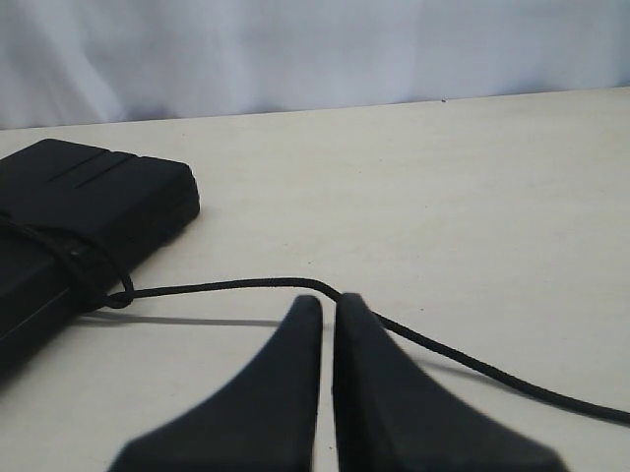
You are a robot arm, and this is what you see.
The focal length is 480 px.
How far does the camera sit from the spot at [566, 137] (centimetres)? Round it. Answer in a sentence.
The distance between the camera and the spot at [566, 137] comes out to 58cm.

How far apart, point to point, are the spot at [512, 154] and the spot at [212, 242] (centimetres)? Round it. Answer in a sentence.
As the crow flies, the spot at [512, 154] to the spot at [212, 242] is 35cm.

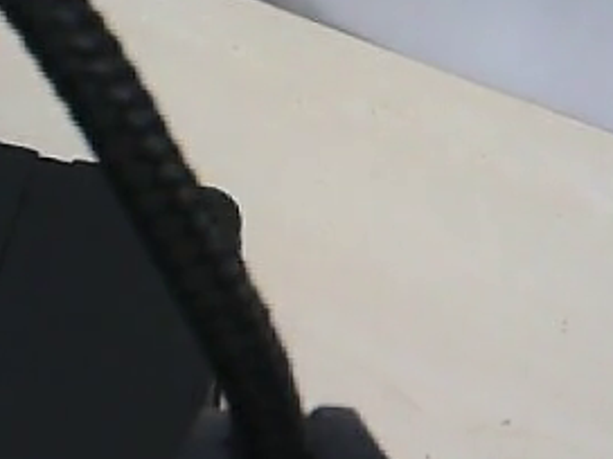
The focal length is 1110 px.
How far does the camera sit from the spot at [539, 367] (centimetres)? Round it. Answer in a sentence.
The distance between the camera and the spot at [539, 367] comes out to 45cm.

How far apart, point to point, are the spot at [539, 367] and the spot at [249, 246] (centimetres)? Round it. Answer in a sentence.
As the crow flies, the spot at [539, 367] to the spot at [249, 246] is 13cm.

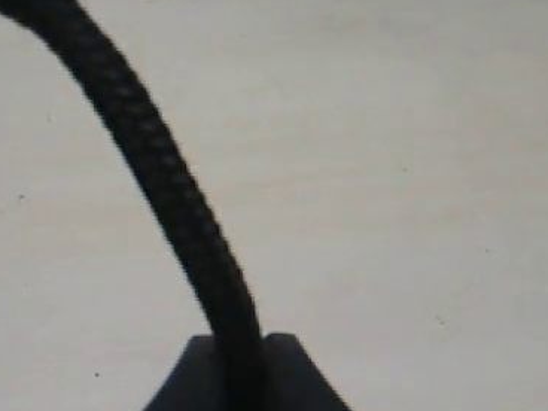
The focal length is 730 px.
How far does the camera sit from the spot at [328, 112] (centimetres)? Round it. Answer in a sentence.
The distance between the camera and the spot at [328, 112] comes out to 44cm.

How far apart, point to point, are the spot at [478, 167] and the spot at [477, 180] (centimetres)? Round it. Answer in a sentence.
As the crow flies, the spot at [478, 167] to the spot at [477, 180] is 1cm.

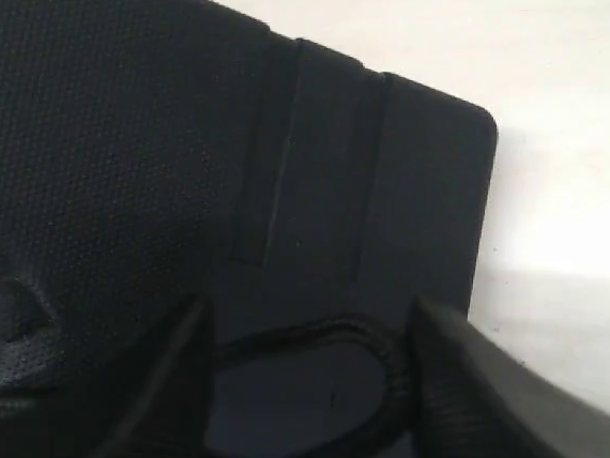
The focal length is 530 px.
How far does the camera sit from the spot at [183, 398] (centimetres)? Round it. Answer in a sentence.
The distance between the camera and the spot at [183, 398] comes out to 9cm.

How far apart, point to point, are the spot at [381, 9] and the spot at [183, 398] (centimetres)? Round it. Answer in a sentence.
As the crow flies, the spot at [381, 9] to the spot at [183, 398] is 25cm.

